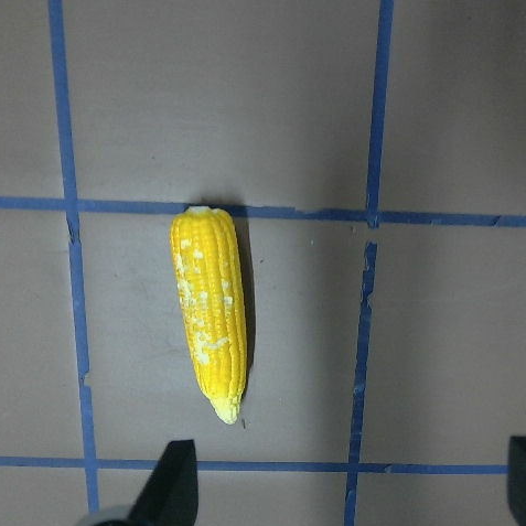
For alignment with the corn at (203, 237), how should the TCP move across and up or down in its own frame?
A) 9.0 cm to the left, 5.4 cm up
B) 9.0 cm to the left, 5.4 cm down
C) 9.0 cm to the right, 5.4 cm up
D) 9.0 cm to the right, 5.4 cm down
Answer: A)
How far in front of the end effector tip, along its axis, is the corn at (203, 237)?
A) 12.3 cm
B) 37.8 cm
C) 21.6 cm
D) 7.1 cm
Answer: C)
